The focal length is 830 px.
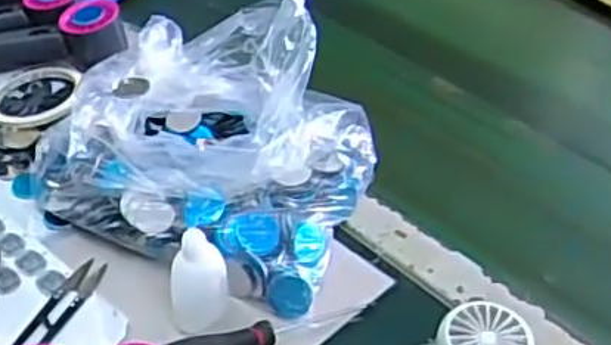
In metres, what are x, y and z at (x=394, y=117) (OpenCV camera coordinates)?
(0.082, -0.052, 0.792)

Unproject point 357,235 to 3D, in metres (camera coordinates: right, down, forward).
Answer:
(0.039, 0.048, 0.647)

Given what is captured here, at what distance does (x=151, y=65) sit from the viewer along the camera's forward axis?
2.241 feet

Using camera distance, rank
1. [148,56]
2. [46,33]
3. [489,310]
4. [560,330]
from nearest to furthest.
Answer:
1. [489,310]
2. [560,330]
3. [148,56]
4. [46,33]

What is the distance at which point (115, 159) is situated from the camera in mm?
635

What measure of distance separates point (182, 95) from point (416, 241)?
0.239 m

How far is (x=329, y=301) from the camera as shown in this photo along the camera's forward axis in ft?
1.949

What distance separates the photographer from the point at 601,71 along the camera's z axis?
965 millimetres

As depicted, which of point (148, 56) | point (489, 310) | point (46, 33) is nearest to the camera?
point (489, 310)

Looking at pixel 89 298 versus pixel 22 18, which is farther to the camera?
pixel 22 18

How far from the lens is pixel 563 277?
66.9 centimetres

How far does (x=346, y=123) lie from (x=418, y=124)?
0.472 ft

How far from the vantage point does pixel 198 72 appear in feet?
2.262

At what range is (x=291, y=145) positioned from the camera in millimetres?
615

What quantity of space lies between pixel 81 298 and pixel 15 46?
320 mm

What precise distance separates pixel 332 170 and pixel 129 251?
165mm

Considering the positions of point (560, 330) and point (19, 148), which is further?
point (19, 148)

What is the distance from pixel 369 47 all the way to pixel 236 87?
177 mm

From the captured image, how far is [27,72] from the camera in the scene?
0.792m

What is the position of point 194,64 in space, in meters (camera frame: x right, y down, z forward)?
(-0.095, -0.092, 0.699)

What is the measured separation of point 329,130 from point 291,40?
3.07 inches

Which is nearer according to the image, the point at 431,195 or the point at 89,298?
the point at 89,298

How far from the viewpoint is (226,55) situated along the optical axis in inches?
27.81
